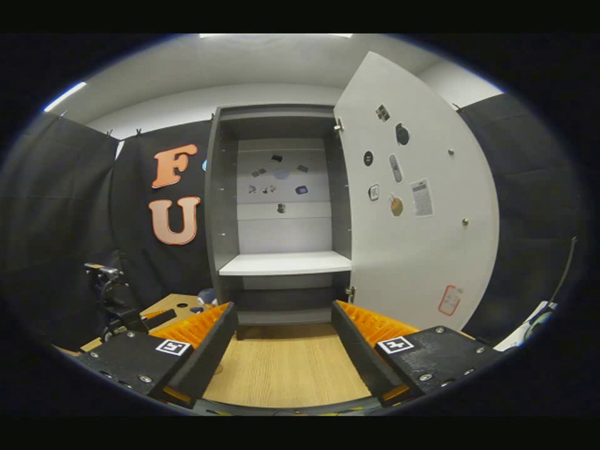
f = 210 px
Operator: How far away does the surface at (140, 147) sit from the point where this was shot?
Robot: I'd say 869 mm.
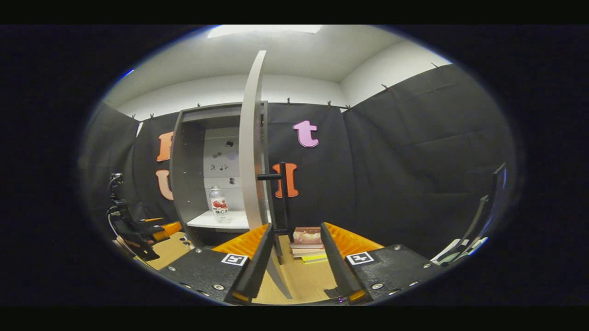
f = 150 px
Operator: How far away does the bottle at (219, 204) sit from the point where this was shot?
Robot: I'd say 539 mm.
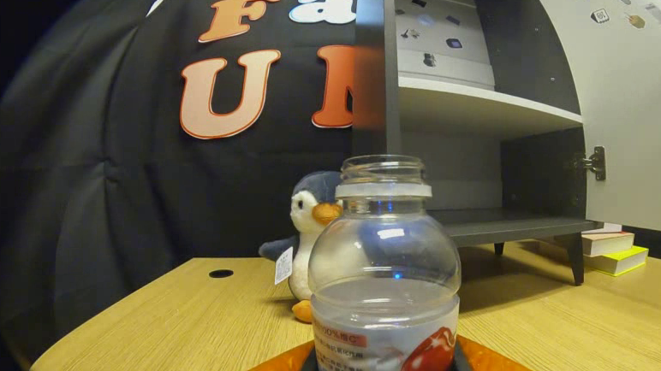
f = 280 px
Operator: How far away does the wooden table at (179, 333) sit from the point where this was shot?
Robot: I'd say 291 mm.
